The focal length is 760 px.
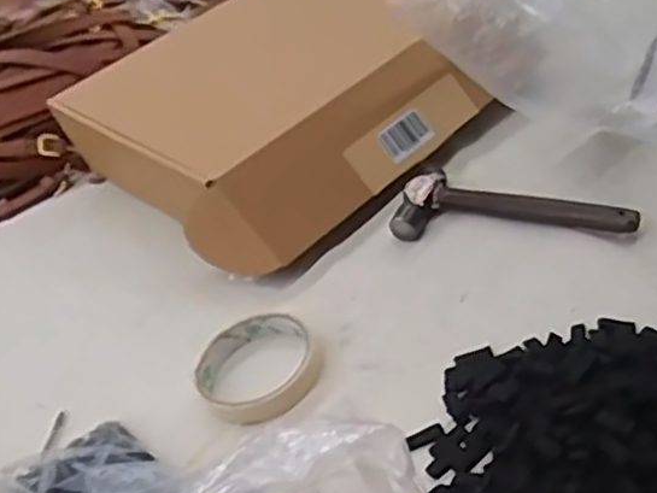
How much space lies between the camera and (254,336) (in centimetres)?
59.6

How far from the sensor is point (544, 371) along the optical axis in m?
0.461

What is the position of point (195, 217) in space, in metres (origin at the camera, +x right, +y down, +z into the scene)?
(-0.095, -0.021, 0.631)

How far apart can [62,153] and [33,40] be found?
0.184 meters

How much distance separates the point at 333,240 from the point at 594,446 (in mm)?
314

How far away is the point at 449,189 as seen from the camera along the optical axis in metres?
0.638

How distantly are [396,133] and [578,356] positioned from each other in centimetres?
29.9

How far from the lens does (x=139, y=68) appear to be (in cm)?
78.3

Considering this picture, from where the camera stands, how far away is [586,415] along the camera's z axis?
16.50 inches

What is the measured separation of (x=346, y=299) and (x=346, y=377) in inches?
3.15

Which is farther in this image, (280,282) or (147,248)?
(147,248)

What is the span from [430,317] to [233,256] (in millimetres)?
171

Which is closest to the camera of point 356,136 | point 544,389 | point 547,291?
point 544,389

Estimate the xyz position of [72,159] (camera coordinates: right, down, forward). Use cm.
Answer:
(-24.4, -8.4, 85.7)

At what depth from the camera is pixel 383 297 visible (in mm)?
588

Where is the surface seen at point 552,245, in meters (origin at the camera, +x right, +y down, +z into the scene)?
(0.175, -0.002, 0.571)

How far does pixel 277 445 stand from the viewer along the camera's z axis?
0.386m

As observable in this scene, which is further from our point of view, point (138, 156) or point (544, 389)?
point (138, 156)

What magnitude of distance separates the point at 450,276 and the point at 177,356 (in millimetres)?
212

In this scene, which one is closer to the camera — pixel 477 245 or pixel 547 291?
pixel 547 291

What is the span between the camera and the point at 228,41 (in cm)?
80.1

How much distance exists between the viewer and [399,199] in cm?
64.6

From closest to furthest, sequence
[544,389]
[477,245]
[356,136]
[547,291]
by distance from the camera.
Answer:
[544,389], [547,291], [477,245], [356,136]
